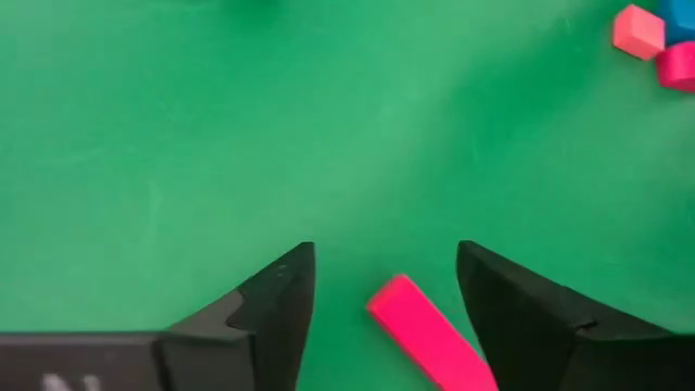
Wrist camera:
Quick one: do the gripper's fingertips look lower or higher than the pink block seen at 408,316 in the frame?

higher

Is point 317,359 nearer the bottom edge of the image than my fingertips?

yes

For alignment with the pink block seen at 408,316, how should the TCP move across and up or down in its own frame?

1.9 cm right / 6.0 cm down

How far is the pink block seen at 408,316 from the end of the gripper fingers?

7.9 cm

